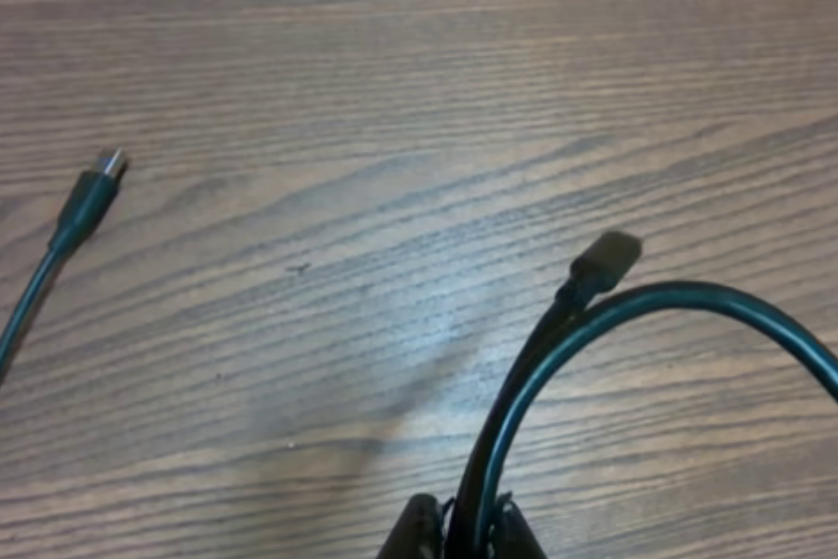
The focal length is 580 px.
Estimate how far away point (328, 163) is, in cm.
27.2
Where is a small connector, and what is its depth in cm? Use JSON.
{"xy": [97, 187], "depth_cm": 24.7}
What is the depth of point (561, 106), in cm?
29.6
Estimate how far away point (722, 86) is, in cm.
31.4
